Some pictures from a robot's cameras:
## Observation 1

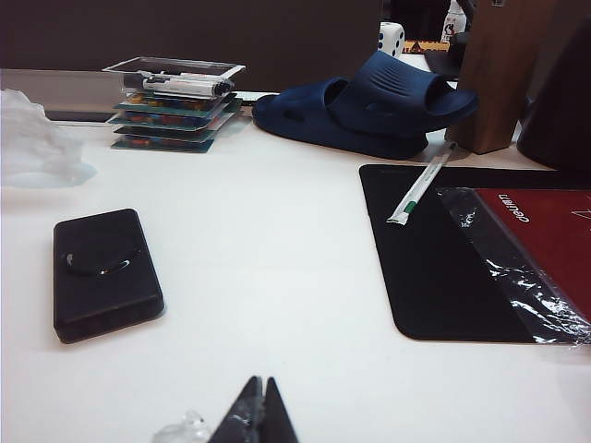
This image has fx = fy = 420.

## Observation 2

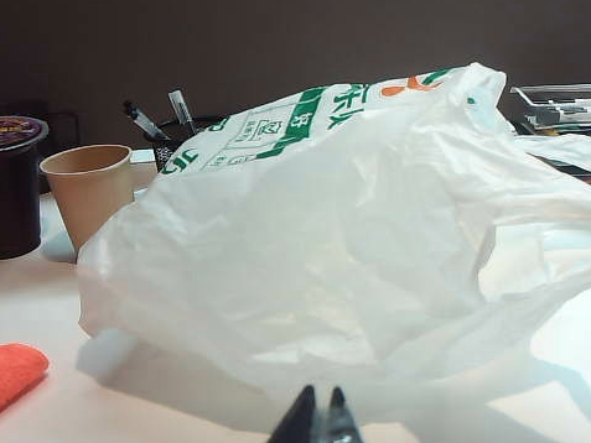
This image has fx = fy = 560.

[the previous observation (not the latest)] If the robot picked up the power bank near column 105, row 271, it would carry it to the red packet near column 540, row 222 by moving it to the right in the frame.
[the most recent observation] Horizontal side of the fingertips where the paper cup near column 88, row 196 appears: left
